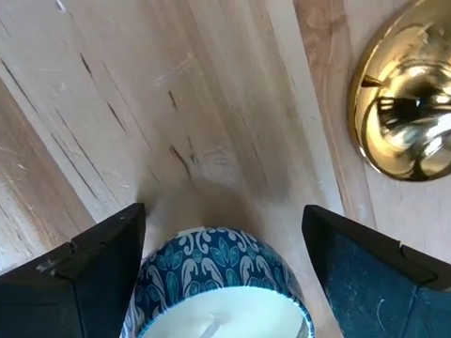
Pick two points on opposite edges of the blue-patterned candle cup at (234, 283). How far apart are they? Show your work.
Real size ≈ 5.0 cm
Endpoints: (136, 283), (297, 283)
Size in pixels = 297 − 136 = 161 px
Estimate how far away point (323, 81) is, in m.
0.101
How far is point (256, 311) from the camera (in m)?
0.094
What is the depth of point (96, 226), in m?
0.084
